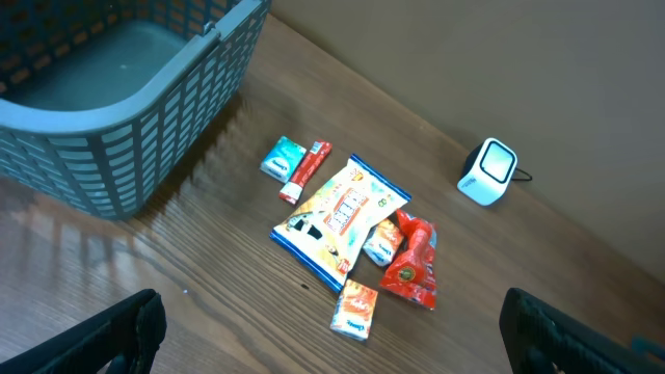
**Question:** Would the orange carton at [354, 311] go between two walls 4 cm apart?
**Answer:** No.

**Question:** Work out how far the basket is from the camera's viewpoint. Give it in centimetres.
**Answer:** ~54.8 cm.

